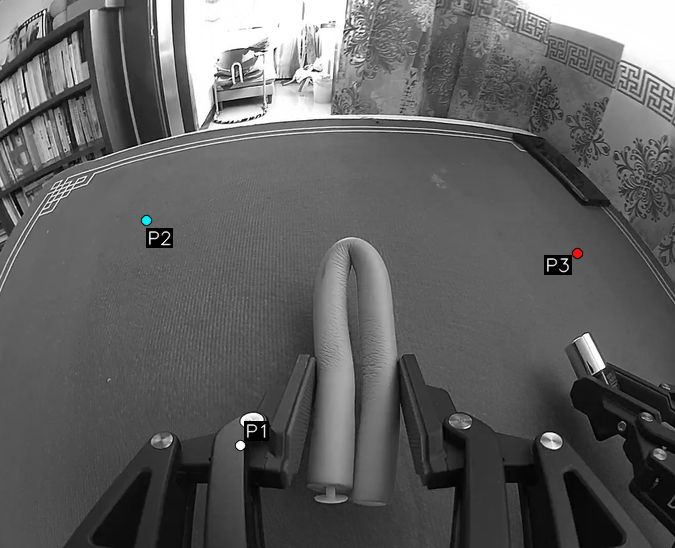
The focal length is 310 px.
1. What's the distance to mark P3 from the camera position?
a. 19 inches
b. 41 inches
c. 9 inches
c
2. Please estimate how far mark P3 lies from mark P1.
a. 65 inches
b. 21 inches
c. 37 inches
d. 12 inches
d
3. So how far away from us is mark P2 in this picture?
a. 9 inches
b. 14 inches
a
